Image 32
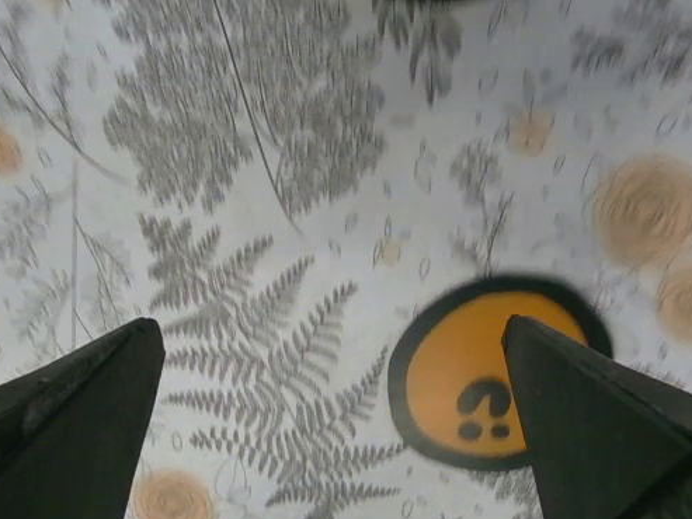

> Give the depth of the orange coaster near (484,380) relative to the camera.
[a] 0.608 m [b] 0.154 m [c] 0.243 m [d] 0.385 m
c
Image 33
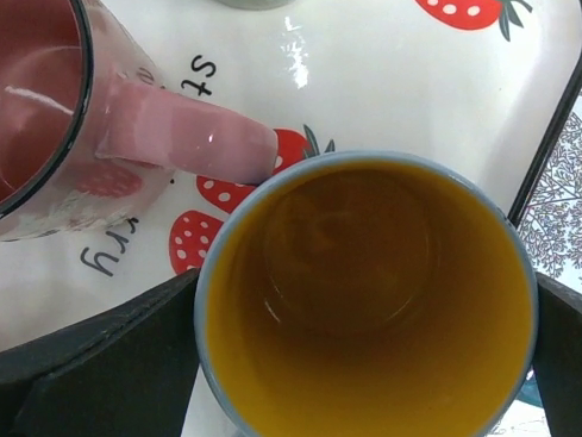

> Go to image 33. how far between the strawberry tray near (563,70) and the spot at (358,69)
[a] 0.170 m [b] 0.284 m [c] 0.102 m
c
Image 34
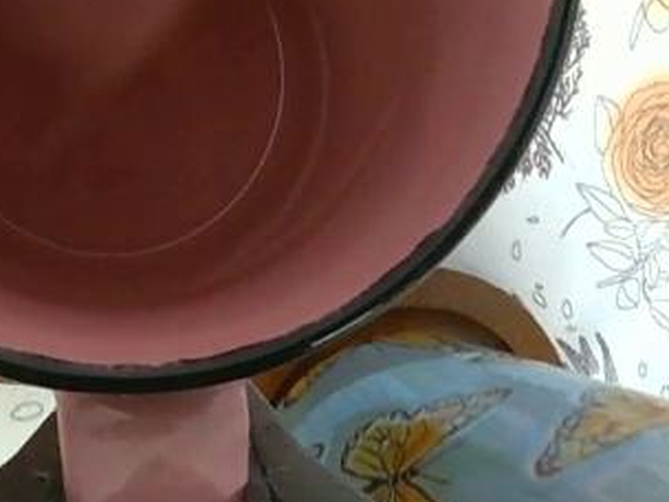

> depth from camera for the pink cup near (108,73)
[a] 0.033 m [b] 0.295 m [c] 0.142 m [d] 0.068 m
c
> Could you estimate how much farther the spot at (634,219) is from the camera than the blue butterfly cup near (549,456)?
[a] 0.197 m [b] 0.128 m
b
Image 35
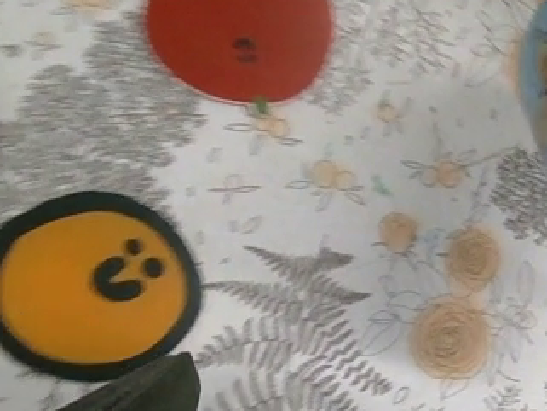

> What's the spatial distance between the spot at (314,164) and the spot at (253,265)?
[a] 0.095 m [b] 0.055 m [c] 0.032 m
b
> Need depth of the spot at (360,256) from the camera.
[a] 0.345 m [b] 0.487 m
a
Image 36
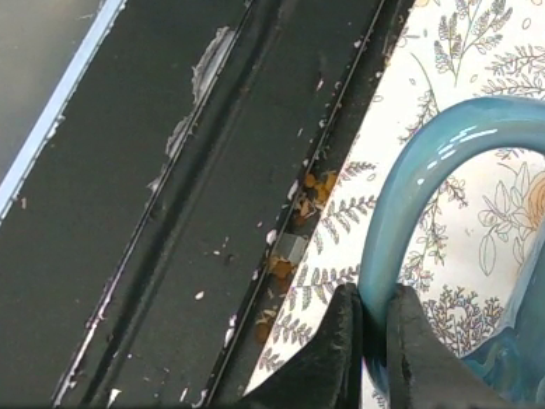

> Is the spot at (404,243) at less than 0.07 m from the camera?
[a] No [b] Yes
a
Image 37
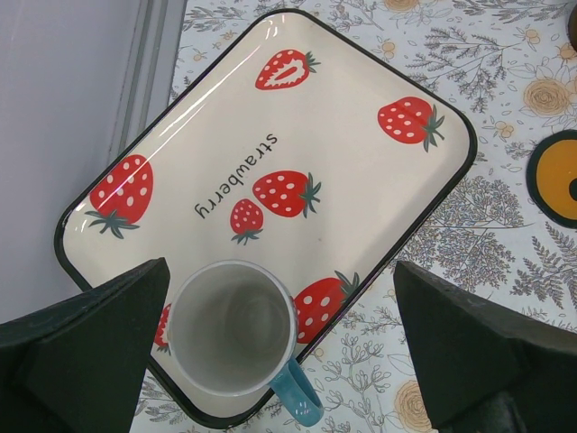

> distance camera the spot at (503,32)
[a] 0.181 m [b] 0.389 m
b
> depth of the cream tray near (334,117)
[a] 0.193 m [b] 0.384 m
b
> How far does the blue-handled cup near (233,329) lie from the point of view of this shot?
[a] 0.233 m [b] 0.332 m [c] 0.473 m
b
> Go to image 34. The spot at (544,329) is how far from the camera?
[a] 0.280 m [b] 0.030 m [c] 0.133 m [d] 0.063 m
a
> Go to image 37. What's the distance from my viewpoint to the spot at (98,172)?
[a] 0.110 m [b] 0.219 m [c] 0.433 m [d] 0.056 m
c
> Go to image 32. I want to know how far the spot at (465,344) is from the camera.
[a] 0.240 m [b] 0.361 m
a
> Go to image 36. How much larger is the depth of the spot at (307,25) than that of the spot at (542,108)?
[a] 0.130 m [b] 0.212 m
b
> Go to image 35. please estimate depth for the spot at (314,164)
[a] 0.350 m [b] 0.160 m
a
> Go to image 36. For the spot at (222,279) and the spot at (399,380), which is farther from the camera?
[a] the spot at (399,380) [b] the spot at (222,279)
b
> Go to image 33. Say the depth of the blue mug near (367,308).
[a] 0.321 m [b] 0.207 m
b
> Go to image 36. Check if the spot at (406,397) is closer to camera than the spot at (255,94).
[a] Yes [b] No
a
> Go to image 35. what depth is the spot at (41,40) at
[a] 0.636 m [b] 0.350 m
b
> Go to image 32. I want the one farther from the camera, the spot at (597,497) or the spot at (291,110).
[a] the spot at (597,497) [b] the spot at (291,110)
b
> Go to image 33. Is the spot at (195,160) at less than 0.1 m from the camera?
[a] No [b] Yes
a
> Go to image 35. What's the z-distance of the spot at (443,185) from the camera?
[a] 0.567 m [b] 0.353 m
b
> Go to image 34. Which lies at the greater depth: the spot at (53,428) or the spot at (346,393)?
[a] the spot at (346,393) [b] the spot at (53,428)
a
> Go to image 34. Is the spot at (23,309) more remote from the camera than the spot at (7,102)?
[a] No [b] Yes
a
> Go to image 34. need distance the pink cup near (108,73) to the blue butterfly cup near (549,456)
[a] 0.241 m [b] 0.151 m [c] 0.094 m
c
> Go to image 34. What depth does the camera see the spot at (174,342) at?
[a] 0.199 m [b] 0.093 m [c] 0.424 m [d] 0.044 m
b
